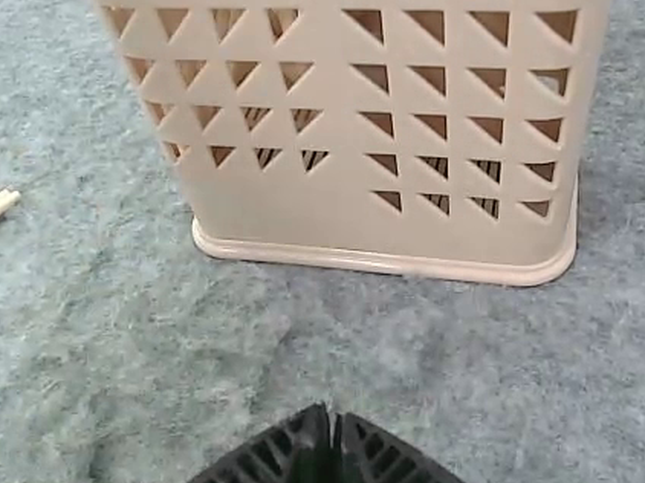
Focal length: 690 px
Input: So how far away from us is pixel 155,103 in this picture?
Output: 21.9 cm
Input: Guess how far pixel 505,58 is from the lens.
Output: 17.3 cm
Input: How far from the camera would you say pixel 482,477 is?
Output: 18.7 cm
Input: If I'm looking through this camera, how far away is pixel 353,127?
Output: 20.3 cm
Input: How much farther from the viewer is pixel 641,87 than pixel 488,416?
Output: 9.3 cm
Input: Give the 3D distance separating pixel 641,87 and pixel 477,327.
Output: 14.6 cm
